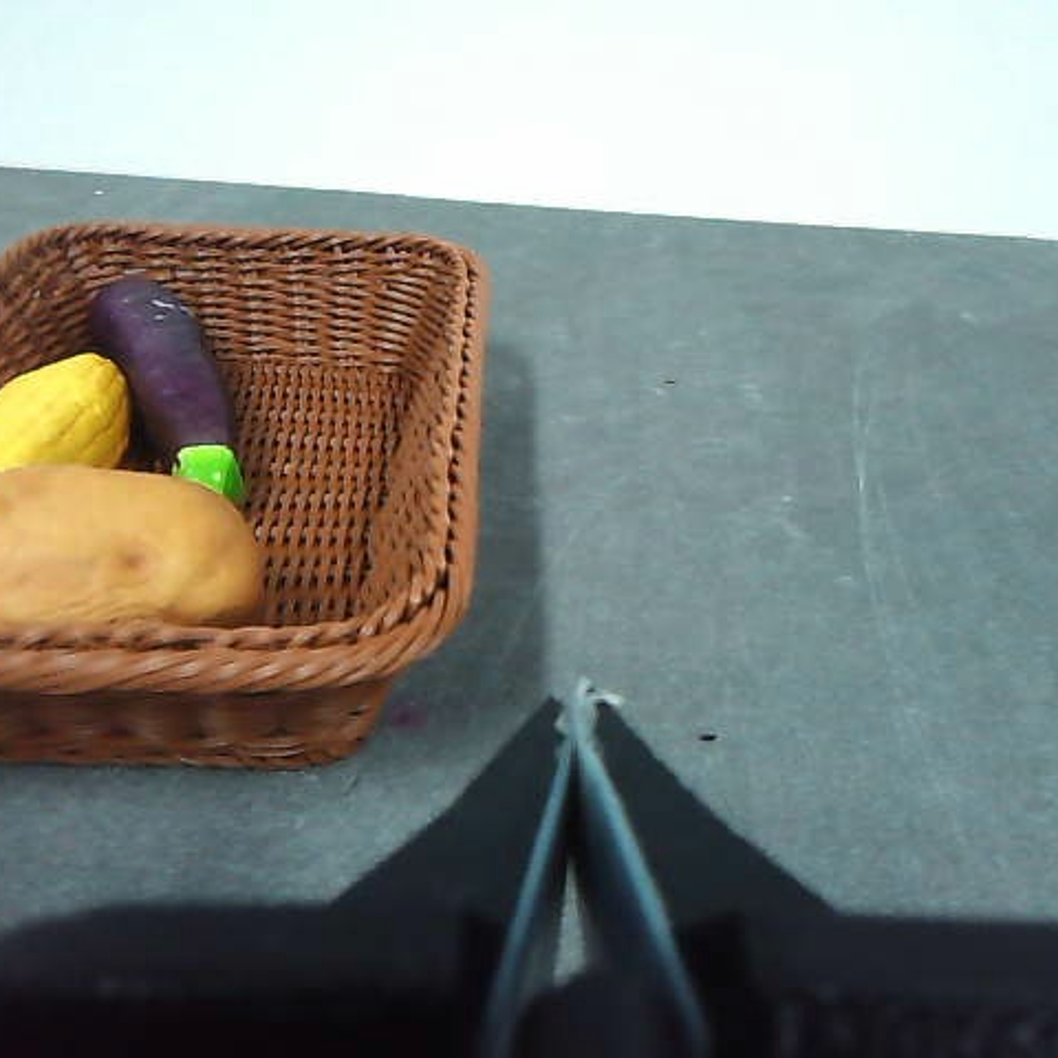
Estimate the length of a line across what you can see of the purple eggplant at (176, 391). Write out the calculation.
Physical size ≈ 3.1 cm
Edge pixels: (138, 413), (217, 369)
Size in pixels = √((217 - 138)² + (413 - 369)²) = 90 px
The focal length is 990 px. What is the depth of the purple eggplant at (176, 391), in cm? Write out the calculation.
Distance from the camera = focal length × physical size / size in pixels = 990 × 3.1 / 90 = 34.1 cm
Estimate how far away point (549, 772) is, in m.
0.102
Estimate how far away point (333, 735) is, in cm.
26.1
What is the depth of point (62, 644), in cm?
21.8
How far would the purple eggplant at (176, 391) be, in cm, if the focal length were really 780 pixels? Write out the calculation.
Distance from the camera = focal length × physical size / size in pixels = 780 × 3.1 / 90 = 26.9 cm
